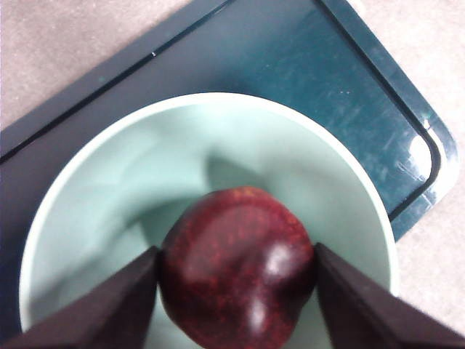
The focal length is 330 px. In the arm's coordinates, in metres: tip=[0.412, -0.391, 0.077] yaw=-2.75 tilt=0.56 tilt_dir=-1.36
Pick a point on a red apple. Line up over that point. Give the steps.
Red apple: pixel (237, 261)
Where the gripper would land: (240, 254)
Gap right in the image ≈ -0.004 m
Gap up in the image ≈ -0.002 m
Image right, in the arm's axes = (cos(yaw), sin(yaw)) = (cos(-2.75), sin(-2.75)) = (-0.924, -0.382)
Image up, in the arm's axes = (-sin(yaw), cos(yaw)) = (0.382, -0.924)
Move = gap right · image right + gap up · image up = -0.004 · (-0.924, -0.382) + (-0.002) · (0.382, -0.924) = (0.003, 0.003) m
Target = tip + move = (0.412, -0.391) + (0.003, 0.003) = (0.415, -0.388) m
Length of the move = √(0.003² + 0.003²) = 0.004 m
Lined up before the move (within 0.02 m)? 0.004 < 0.02, so yes
